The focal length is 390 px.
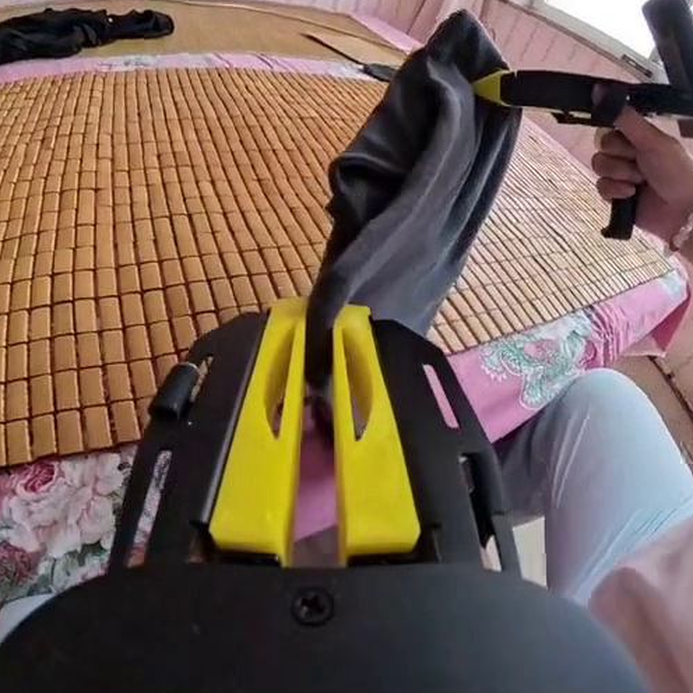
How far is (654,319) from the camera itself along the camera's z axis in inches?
32.85

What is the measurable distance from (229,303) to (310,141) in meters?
0.478

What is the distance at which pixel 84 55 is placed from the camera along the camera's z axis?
773 mm

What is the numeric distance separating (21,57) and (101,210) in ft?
2.778

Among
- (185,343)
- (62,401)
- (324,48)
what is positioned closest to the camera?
(62,401)

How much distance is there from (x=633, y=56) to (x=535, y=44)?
584 millimetres

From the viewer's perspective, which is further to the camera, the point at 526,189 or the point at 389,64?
the point at 389,64

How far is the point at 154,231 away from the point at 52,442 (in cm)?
31.2

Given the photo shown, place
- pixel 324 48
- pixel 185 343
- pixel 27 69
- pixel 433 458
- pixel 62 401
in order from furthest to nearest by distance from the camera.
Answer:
pixel 324 48 → pixel 27 69 → pixel 185 343 → pixel 62 401 → pixel 433 458

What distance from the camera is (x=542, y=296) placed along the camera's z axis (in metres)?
0.667

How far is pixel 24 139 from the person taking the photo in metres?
0.511

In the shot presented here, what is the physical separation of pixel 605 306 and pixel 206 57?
1.233 meters

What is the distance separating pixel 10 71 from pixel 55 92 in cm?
28.1

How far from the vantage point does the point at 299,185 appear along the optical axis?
0.643m

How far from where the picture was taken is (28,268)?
0.386 m

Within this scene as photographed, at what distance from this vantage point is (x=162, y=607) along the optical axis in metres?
0.048

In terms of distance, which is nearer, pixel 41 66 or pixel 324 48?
pixel 41 66

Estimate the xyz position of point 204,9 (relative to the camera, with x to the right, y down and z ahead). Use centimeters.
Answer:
(-62.6, -149.1, 126.9)

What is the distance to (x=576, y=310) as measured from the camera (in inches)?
26.76

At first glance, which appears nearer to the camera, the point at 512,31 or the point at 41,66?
the point at 41,66

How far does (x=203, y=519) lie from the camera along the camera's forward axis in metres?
0.065

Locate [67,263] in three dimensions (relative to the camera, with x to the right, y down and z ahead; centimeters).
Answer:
(-34.9, -9.6, 40.9)

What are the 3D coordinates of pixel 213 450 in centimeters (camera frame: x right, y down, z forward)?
(-2.7, 2.1, 7.6)
